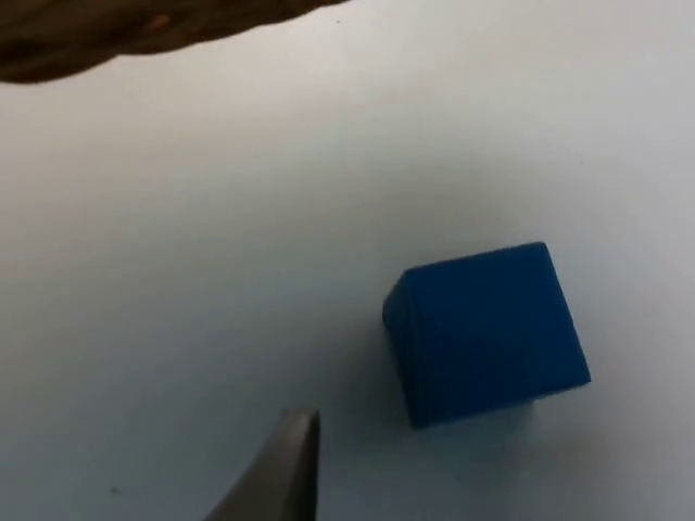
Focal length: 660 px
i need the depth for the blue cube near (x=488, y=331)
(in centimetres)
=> 20.3 centimetres
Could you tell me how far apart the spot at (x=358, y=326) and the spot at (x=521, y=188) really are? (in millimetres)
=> 96 millimetres
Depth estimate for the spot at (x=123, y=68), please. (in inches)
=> 11.1 inches
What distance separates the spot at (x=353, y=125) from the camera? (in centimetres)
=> 28.7 centimetres
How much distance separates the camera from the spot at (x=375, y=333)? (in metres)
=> 0.260 metres
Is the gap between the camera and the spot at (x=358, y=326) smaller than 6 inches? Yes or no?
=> no
